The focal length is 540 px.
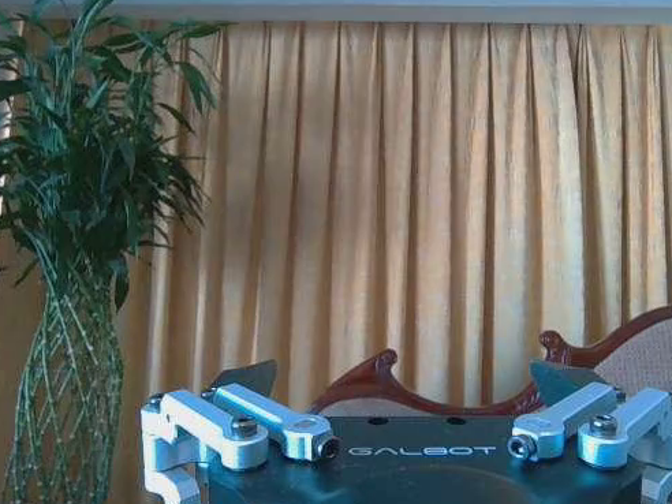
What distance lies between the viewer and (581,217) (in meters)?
2.259

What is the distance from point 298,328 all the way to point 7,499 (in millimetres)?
1174

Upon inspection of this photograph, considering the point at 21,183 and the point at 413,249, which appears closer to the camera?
the point at 21,183

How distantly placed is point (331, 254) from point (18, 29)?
5.758 feet

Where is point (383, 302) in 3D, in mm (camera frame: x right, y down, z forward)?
(212, 226, 2393)

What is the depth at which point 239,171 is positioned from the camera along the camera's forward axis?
2.496m

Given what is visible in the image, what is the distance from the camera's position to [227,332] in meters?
2.453

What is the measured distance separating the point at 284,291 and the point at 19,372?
1.203 m

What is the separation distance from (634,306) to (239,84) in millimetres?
2056

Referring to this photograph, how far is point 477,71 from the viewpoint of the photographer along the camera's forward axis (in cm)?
241.6

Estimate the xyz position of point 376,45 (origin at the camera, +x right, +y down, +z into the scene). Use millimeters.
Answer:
(188, -958, 2474)

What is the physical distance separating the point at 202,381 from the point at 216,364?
9.3cm

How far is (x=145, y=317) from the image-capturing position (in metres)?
2.484

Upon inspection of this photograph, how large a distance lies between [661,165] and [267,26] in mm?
1929

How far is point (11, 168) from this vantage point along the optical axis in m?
1.735

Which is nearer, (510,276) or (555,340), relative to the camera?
(555,340)

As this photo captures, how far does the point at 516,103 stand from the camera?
2373 mm

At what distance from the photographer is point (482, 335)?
91.15 inches

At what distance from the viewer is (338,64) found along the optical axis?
2.487 m

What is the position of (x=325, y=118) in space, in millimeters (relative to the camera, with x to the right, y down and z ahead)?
(-45, -615, 2475)

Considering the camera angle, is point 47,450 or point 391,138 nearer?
point 47,450
